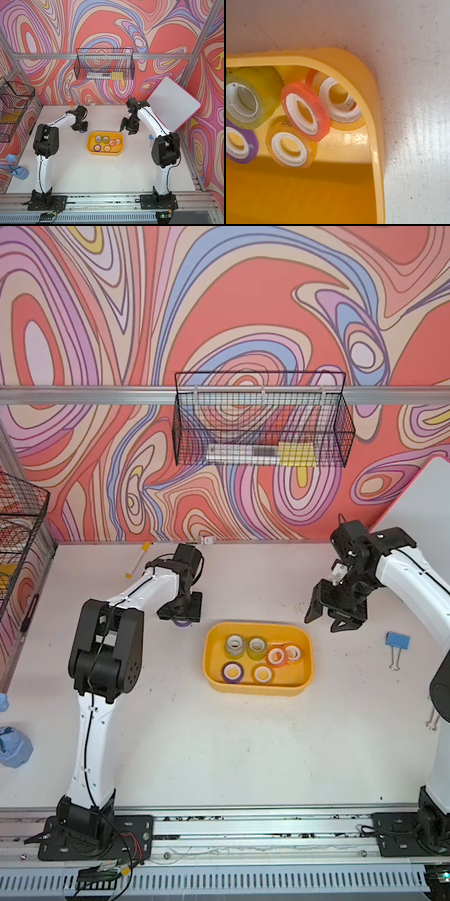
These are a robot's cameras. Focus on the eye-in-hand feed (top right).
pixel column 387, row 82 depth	21.4 centimeters.
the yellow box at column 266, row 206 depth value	28.1 centimeters.
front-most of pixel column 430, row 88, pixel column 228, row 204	Pixel column 430, row 88.
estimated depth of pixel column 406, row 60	20.1 centimeters.
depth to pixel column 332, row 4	20.4 centimeters.
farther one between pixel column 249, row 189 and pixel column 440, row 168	Pixel column 249, row 189.
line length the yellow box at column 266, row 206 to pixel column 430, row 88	20.1 centimeters.
